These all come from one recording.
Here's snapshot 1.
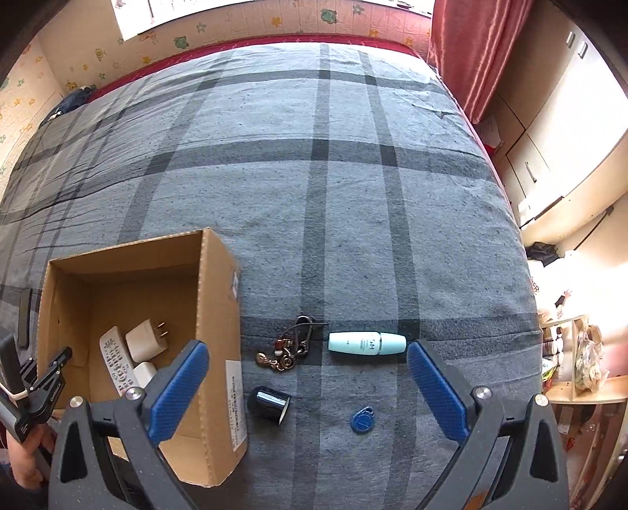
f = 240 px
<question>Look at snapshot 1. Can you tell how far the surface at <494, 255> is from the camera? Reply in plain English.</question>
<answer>The scene depth at the surface at <494, 255> is 0.293 m.</answer>
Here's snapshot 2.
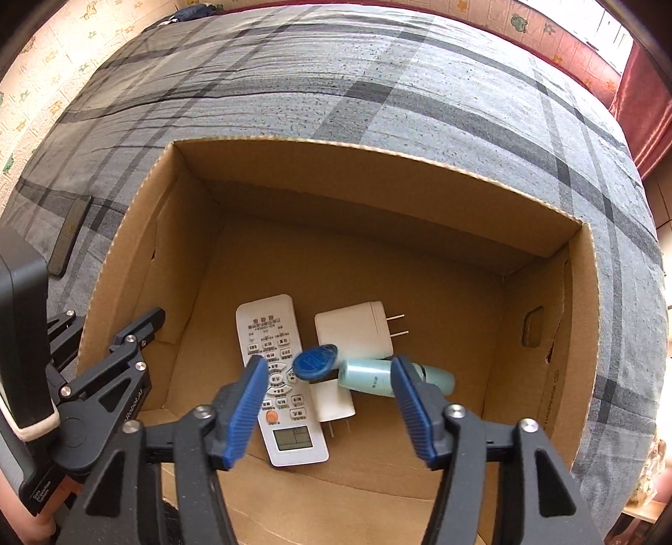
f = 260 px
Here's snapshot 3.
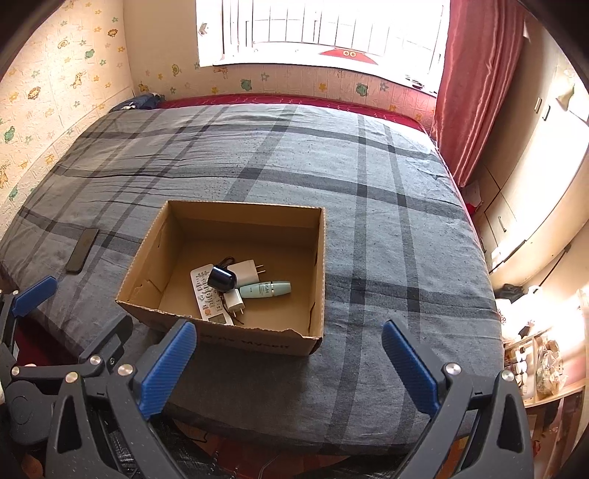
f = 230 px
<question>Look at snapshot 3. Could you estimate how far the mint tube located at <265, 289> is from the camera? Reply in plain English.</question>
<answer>Relative to the camera, the mint tube located at <265, 289> sits at a depth of 0.376 m.</answer>
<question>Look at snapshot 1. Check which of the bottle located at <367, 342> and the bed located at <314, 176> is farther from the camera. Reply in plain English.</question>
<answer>Measured from the camera, the farther of the bottle located at <367, 342> and the bed located at <314, 176> is the bed.</answer>
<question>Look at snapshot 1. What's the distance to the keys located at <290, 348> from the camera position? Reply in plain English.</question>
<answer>The depth of the keys located at <290, 348> is 0.267 m.</answer>
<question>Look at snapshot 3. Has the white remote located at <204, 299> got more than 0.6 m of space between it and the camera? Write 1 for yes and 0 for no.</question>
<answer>0</answer>
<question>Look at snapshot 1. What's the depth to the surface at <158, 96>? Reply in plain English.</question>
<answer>The surface at <158, 96> sits 0.455 m from the camera.</answer>
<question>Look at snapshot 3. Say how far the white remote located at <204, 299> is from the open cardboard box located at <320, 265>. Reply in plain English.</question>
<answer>A string stretched from the white remote located at <204, 299> to the open cardboard box located at <320, 265> would measure 0.207 m.</answer>
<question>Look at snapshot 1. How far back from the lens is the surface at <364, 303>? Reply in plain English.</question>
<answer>The photo places the surface at <364, 303> at a depth of 0.282 m.</answer>
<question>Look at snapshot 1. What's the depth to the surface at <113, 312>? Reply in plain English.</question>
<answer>The range from the camera to the surface at <113, 312> is 0.276 m.</answer>
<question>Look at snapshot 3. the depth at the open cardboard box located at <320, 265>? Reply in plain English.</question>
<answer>The camera is separated from the open cardboard box located at <320, 265> by 0.309 m.</answer>
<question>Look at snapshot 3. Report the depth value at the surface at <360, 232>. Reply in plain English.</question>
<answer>In camera coordinates, the surface at <360, 232> has a depth of 0.488 m.</answer>
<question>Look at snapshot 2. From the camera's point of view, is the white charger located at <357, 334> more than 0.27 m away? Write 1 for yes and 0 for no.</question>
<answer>0</answer>
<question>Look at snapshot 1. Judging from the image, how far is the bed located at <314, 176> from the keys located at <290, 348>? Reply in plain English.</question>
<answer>The bed located at <314, 176> and the keys located at <290, 348> are 0.248 m apart.</answer>
